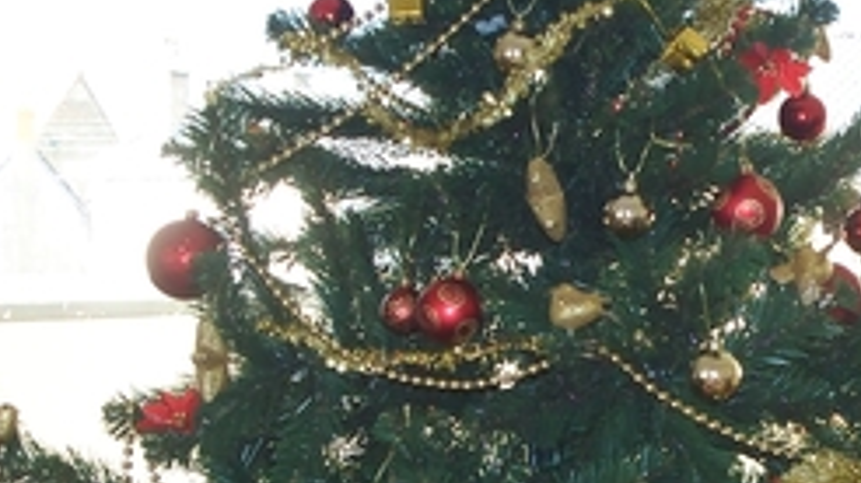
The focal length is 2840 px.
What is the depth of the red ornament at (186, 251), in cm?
212.0
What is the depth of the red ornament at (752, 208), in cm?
199.0
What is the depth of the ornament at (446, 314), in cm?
202.0
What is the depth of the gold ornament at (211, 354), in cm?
207.0
